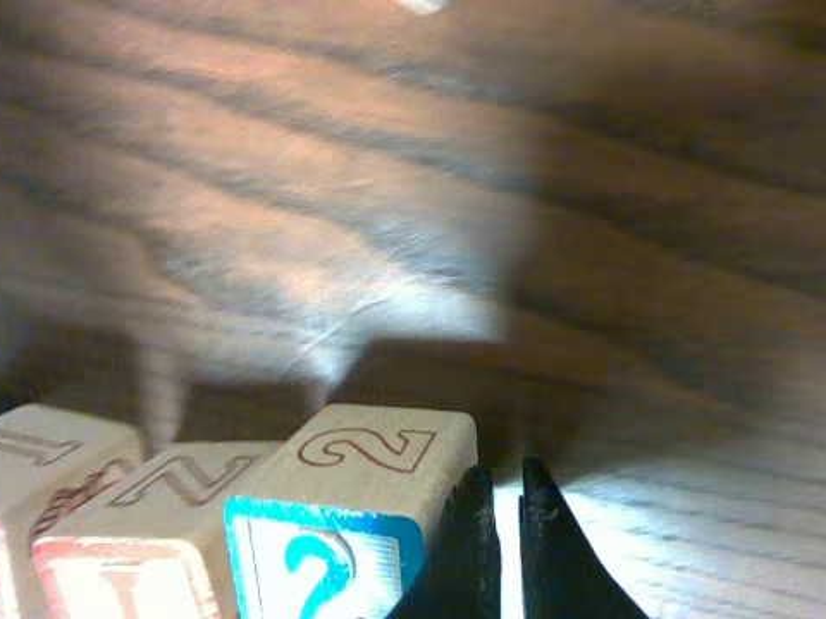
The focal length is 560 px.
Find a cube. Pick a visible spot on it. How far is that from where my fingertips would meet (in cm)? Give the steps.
Where the fingertips would meet: at (490, 511), depth ≈ 9.5 cm
Cube: at (334, 509), depth ≈ 7.5 cm
Ahead = object depth - fingertip depth = 7.5 - 9.5 = -2.0 cm
Right of the fingertips ≈ -2.1 cm
Down from the fingertips ≈ -0.7 cm
Straight-line distance = √(ahead² + right² + down²) = √((-2.0)² + (-2.1)² + (-0.7)²) = 3.0 cm
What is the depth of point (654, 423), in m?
0.093
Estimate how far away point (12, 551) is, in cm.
8.6
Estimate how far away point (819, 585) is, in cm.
9.5
